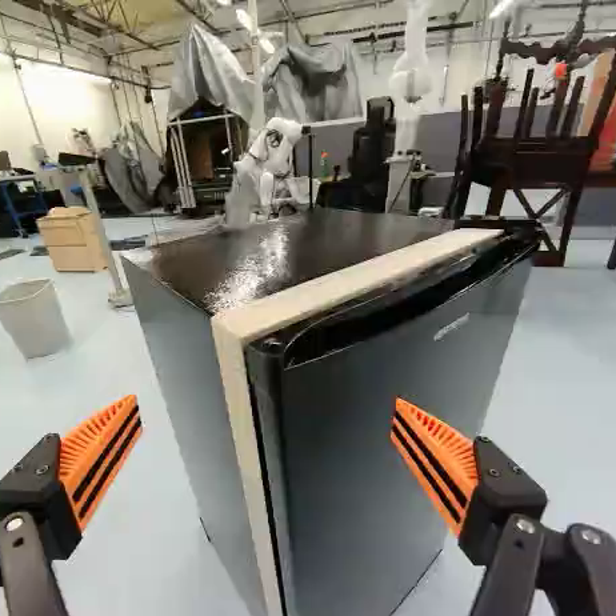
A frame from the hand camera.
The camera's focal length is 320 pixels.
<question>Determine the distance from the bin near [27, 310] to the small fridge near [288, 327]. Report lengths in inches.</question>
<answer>75.3 in.</answer>
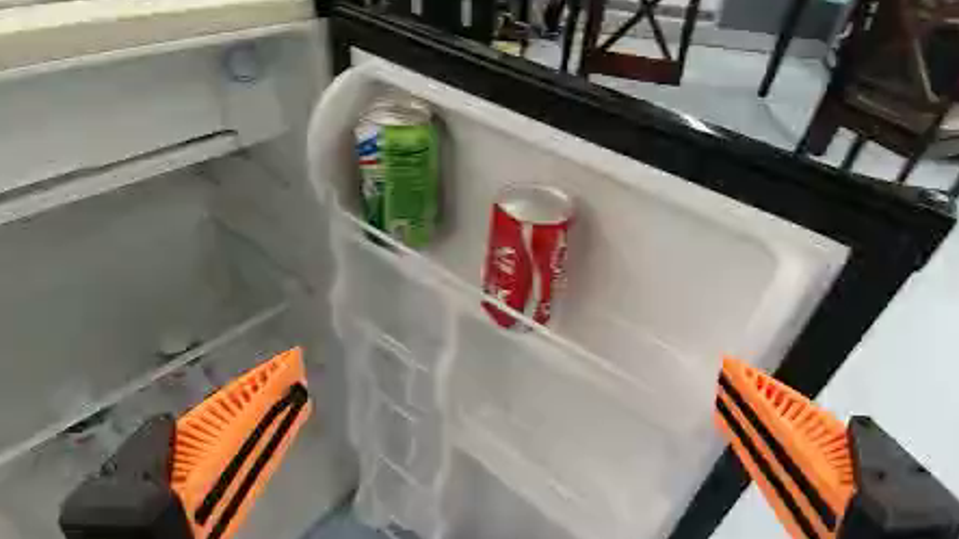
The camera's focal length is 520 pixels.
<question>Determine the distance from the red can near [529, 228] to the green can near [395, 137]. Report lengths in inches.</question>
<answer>5.2 in.</answer>
